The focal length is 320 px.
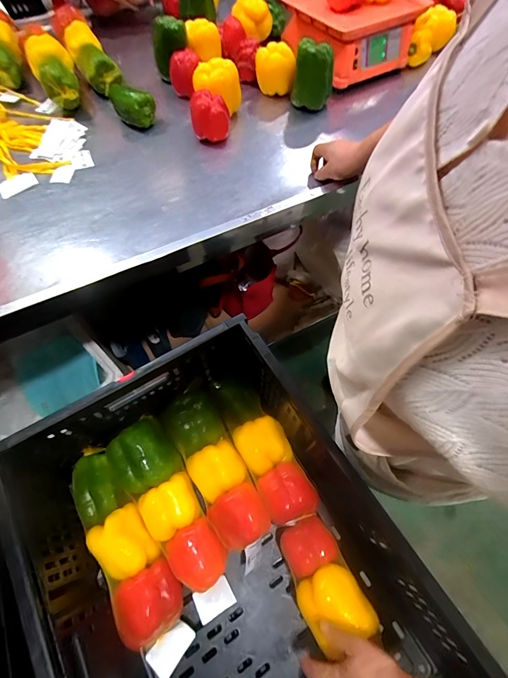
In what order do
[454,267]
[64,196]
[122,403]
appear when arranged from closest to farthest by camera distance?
[454,267] < [122,403] < [64,196]

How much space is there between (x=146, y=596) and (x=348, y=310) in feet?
1.606

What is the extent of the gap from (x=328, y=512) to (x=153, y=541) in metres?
0.305

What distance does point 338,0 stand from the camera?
713 millimetres

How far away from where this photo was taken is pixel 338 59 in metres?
0.722

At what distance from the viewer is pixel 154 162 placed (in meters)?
0.693

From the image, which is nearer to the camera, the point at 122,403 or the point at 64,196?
the point at 122,403

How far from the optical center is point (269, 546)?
551mm

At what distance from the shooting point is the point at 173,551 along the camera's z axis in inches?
19.26

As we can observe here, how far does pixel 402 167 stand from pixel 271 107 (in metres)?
0.713

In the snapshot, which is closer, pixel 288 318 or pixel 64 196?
pixel 64 196

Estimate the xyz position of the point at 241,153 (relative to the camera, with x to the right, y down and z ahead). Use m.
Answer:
(-0.028, -0.397, 0.685)

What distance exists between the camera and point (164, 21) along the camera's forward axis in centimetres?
70.9

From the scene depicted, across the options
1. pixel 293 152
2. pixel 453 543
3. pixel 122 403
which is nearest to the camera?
pixel 122 403

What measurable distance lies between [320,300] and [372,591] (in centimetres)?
84.3

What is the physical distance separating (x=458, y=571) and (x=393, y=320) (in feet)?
4.031

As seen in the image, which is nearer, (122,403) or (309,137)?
(122,403)

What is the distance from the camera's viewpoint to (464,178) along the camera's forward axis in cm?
17.3

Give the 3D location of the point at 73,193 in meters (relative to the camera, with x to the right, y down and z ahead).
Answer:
(-0.357, -0.287, 0.629)

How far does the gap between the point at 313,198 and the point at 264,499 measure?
1.755ft

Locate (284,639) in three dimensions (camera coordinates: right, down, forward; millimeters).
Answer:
(47, 464, 492)

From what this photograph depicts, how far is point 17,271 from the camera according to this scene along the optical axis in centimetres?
53.3

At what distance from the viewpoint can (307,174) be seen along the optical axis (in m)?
0.664
